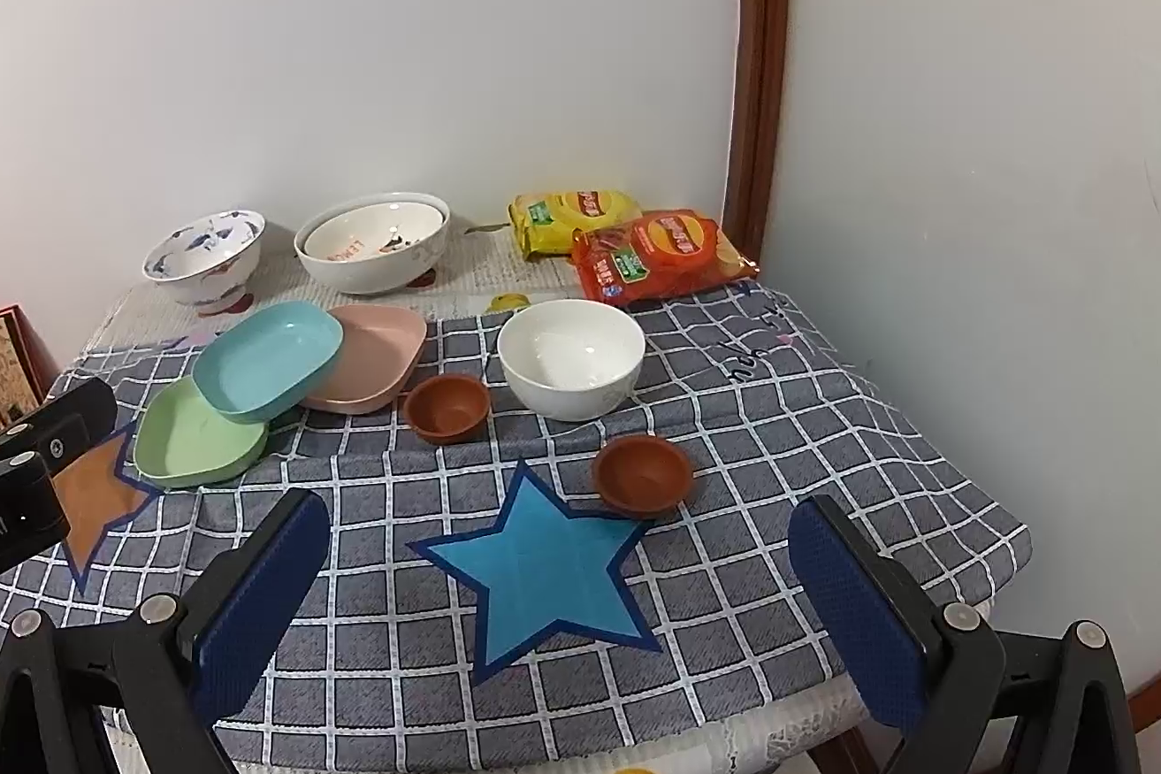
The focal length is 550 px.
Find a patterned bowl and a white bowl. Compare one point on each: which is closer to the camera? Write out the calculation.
Patterned bowl: pixel (205, 286), depth ≈ 54.7 cm
White bowl: pixel (569, 357), depth ≈ 49.3 cm
Compare the depths: 49.3 < 54.7
Closer to the camera: white bowl
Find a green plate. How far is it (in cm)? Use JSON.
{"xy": [186, 446], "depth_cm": 42.0}
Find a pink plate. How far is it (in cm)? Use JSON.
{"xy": [382, 341], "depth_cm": 53.4}
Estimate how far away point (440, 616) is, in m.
0.313
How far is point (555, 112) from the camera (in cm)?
70.3
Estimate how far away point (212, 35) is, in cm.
52.7
